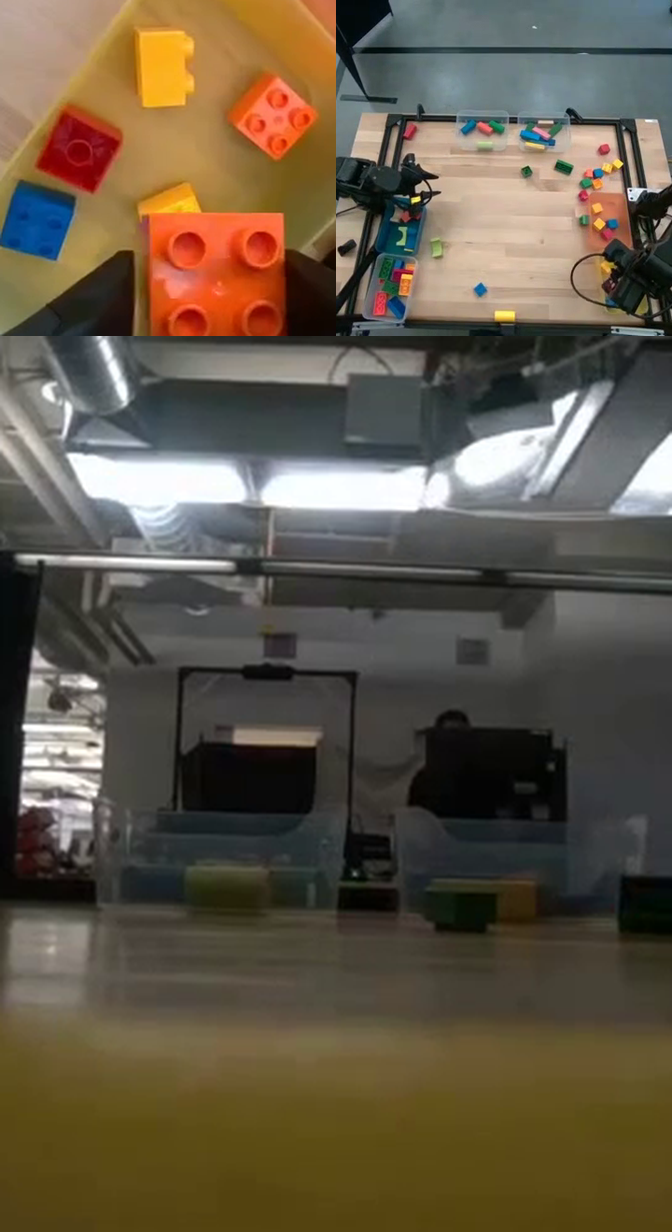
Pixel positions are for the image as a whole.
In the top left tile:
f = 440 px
How far from the camera would you say the red block at (80, 147) is? Roughly is fine. Tell me briefly. Around 21 centimetres.
Give the true size of the yellow block at (163, 66) along its longest axis. Roughly is fine. Tell me briefly. It's about 3 centimetres long.
the smaller orange block at (273, 114), width
Roughly is fine. Tell me briefly. The smaller orange block at (273, 114): about 3 centimetres.
To grasp the blue block at (36, 217), what opening width is needed? Roughly is fine. Tell me briefly. My estimate is 3 centimetres.
gripper aperture needed for the yellow block at (163, 66)? Roughly is fine. Tell me briefly. I'd say 2 centimetres.
